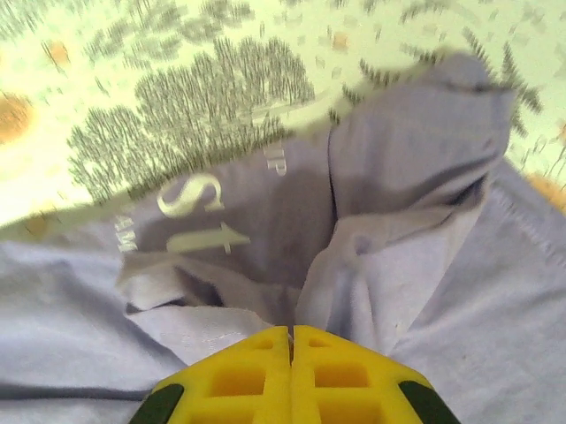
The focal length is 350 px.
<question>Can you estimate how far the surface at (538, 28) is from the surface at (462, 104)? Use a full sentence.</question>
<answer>The 3D distance between the surface at (462, 104) and the surface at (538, 28) comes to 91 millimeters.</answer>
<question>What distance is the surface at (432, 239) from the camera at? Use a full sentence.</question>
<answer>From where the picture was taken, the surface at (432, 239) is about 174 millimeters away.</answer>
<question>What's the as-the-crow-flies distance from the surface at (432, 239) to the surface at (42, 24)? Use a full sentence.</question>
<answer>The real-world distance between the surface at (432, 239) and the surface at (42, 24) is approximately 262 millimeters.</answer>
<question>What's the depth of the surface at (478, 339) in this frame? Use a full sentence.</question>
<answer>The z-distance from the camera to the surface at (478, 339) is 205 millimeters.</answer>
